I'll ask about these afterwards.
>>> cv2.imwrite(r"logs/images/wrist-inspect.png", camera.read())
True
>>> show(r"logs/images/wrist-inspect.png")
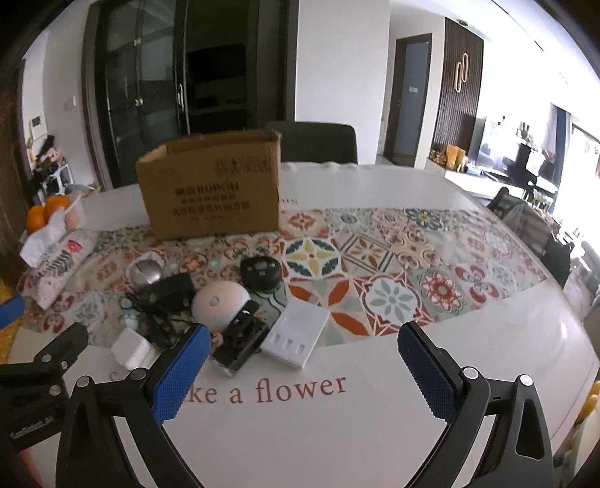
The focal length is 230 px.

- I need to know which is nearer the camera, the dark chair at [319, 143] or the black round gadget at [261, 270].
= black round gadget
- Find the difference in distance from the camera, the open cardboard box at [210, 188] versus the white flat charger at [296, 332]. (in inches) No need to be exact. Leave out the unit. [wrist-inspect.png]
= 3
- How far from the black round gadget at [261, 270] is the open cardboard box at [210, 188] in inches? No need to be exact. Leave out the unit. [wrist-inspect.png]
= 6
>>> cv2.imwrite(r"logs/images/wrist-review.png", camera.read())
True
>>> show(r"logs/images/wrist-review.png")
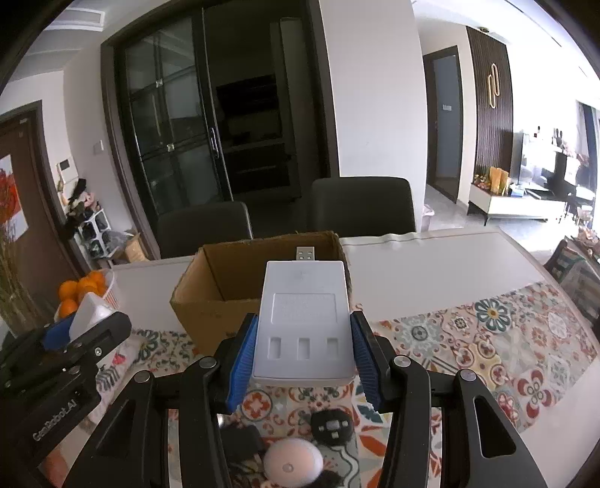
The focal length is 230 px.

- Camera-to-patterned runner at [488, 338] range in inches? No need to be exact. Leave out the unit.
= 12
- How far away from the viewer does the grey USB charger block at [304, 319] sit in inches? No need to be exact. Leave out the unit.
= 4
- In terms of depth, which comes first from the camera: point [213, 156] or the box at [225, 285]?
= box at [225, 285]
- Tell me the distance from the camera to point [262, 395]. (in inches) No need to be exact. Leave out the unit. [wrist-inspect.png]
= 8
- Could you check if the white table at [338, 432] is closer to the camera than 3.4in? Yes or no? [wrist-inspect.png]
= No.
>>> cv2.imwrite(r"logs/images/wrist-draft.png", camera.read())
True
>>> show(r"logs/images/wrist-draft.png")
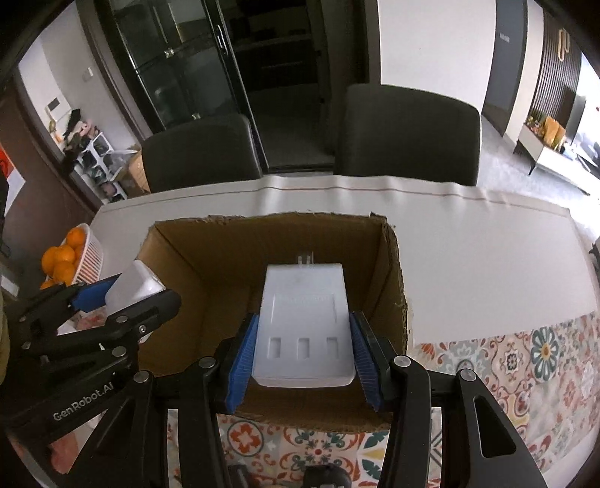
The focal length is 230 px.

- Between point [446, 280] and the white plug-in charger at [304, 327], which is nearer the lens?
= white plug-in charger at [304, 327]
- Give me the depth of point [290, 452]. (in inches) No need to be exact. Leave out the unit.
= 8
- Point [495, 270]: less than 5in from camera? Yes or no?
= No.
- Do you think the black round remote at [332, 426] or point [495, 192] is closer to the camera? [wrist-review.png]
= black round remote at [332, 426]
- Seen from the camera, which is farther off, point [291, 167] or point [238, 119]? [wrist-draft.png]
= point [291, 167]
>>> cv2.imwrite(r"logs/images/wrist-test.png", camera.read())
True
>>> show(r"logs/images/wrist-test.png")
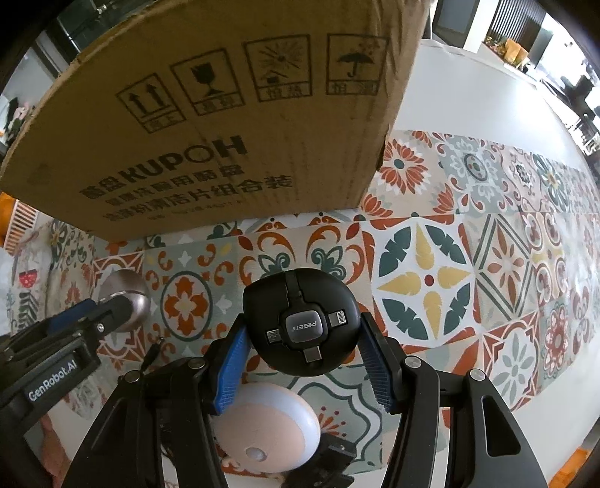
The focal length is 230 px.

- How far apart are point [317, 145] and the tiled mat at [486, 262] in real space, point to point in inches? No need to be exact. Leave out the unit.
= 7
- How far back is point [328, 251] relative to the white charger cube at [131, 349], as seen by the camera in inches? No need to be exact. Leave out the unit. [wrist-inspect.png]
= 7
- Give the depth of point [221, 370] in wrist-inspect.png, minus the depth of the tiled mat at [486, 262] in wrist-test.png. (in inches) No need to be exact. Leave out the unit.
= 2
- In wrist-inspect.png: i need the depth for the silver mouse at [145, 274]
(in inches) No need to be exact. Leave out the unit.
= 10
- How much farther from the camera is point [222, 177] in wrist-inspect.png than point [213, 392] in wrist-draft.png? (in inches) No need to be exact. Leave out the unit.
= 9
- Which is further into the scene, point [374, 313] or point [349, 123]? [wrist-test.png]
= point [374, 313]
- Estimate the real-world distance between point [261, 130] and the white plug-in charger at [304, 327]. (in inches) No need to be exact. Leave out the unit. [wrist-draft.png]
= 86
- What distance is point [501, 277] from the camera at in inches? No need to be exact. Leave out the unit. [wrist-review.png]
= 16
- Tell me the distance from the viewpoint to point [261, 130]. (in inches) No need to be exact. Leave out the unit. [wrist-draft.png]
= 74
